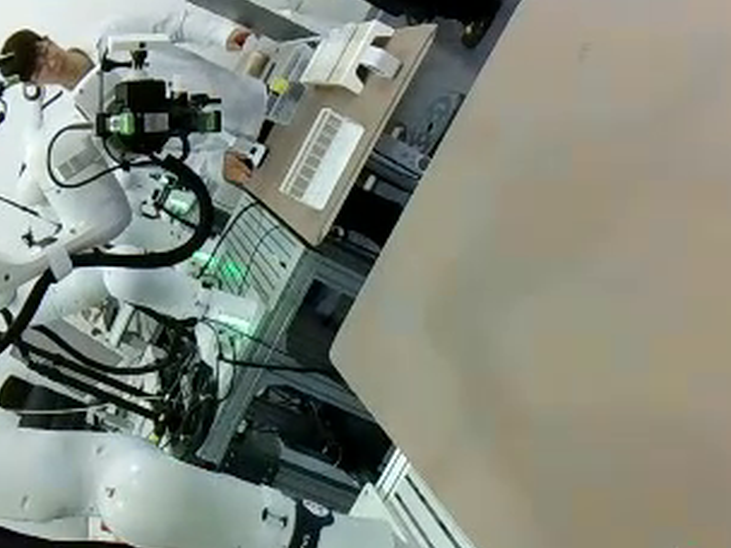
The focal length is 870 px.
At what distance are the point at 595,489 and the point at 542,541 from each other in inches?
2.60

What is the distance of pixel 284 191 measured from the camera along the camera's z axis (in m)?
2.241

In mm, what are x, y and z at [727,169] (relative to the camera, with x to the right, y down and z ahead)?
(293, -89, 663)

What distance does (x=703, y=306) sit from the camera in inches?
24.45

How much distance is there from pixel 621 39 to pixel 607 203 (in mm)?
223

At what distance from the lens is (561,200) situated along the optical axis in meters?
0.866

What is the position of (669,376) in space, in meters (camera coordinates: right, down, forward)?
(0.228, 0.074, 0.620)

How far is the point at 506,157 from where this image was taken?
101.4cm

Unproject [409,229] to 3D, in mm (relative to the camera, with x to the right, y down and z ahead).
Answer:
(60, -61, 1173)

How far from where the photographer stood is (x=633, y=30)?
0.883m

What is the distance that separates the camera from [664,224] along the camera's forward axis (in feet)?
2.309

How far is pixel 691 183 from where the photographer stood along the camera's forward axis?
693 millimetres

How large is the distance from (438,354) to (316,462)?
1.714 meters

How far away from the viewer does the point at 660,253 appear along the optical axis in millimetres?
695

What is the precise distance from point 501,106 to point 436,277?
0.790 feet

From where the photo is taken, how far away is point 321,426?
266.1cm
